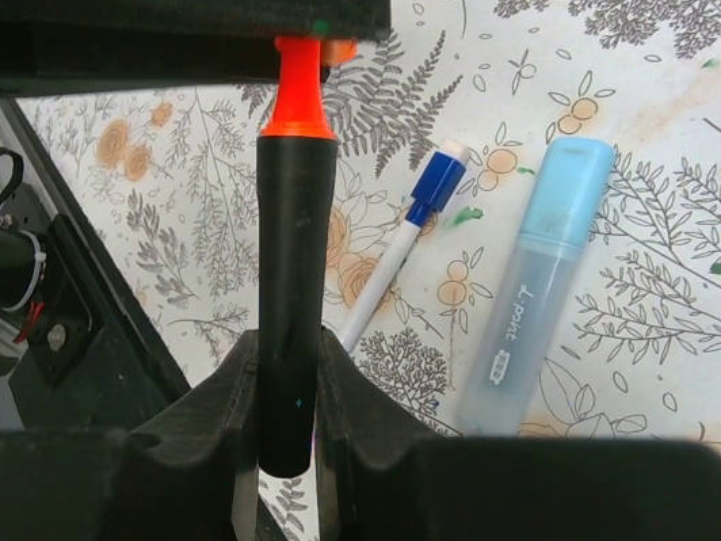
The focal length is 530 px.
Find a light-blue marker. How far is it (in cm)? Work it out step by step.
Pixel: (575, 167)
Endpoints: (504, 277), (565, 298)
Apparent size = sqrt((565 - 504)^2 + (298 - 277)^2) = 65 px
True size: about 2.3 cm
Depth = focal length * true size / apparent size = 530 * 2.3 / 65 = 18.8 cm
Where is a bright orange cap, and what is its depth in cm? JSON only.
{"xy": [298, 113], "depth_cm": 10.3}
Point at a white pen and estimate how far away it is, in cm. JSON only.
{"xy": [439, 179], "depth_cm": 23.2}
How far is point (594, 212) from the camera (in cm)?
19.3
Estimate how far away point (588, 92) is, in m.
0.214
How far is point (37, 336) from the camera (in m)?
0.411
